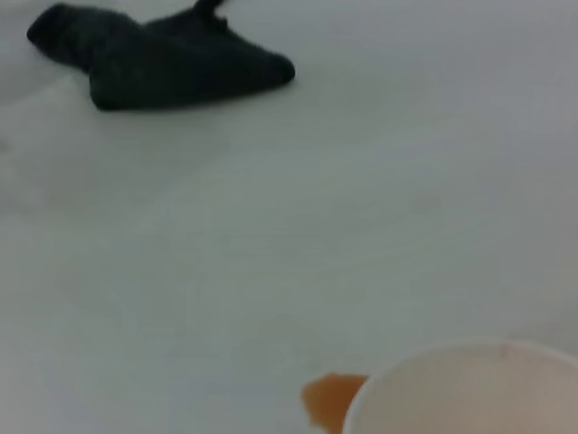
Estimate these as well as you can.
Prompt: What's the camera's distance to the spot at (x=487, y=13) in millimetres? Number only.
Response: 563

Prompt: checking depth order, the spot at (x=568, y=234) or the spot at (x=455, y=59) nearer the camera?
Response: spot at (x=568, y=234)

Prompt: Which of the spot at (x=207, y=226) and the spot at (x=147, y=95) is at the greater distance from the camera?
Response: spot at (x=147, y=95)

Prompt: How far back from the lens is the spot at (x=539, y=251) in millimetres? Number only.
Response: 378

Prompt: Give the depth of the spot at (x=188, y=149) relative to the camera. (Unit: millimetres) Number only.
Response: 444

Prompt: need distance the spot at (x=188, y=149) to the spot at (x=455, y=59)
(Unit: millimetres) Number only.
Response: 176

Prompt: How far off is the spot at (x=539, y=251) from the spot at (x=568, y=234) in millimetres? Number only.
Response: 19

